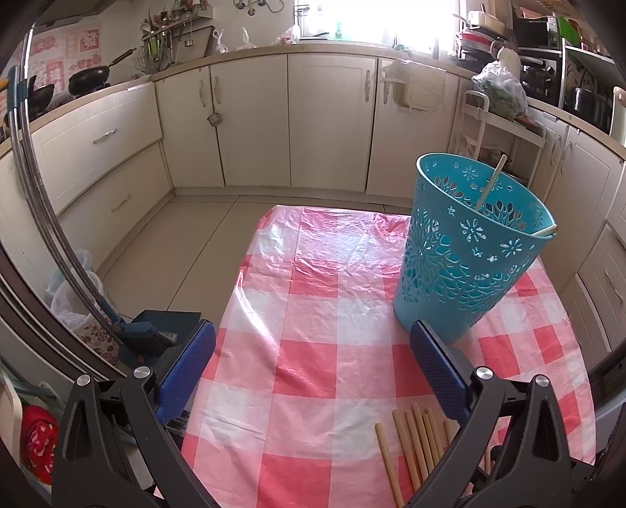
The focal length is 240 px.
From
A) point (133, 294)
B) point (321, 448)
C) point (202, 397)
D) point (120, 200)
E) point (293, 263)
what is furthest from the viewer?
point (120, 200)

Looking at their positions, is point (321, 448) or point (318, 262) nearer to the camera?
point (321, 448)

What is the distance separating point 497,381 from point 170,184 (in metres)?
1.55

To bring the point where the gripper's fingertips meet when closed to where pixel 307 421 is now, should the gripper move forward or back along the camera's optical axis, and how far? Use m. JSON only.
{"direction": "forward", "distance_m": 0.035}

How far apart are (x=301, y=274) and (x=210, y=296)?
621 mm

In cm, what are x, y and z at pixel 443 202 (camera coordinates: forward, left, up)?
(13.3, -8.3, 3.2)

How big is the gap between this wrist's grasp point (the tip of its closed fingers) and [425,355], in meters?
0.07

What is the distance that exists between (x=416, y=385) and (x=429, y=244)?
133 millimetres

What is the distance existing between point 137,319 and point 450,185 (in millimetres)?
930

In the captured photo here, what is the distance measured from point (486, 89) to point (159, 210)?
168.9 cm

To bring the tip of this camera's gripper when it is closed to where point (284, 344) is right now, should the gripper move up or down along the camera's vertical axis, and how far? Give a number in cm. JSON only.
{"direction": "down", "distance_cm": 5.2}

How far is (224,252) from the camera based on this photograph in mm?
953

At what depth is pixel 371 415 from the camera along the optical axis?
168mm

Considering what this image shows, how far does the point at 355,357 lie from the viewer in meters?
0.21

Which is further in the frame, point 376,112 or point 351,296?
point 376,112

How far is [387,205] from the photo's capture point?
3.888ft

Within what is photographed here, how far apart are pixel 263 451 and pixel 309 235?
27.4cm

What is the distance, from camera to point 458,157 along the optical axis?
0.19 m

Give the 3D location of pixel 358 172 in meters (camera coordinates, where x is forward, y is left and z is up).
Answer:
(1.084, -0.226, 0.385)

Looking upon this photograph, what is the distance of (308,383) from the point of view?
19.1 cm

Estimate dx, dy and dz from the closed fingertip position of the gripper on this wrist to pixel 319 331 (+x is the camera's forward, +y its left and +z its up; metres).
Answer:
(0.103, -0.008, -0.043)

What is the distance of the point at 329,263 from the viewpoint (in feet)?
0.99

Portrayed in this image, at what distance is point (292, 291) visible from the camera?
10.54 inches

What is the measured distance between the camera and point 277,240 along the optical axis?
0.33m

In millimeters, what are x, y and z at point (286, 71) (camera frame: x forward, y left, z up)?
(796, 103, 765)

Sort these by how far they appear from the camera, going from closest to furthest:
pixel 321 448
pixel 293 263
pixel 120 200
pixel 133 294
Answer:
1. pixel 321 448
2. pixel 293 263
3. pixel 133 294
4. pixel 120 200

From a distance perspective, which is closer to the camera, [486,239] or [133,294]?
[486,239]
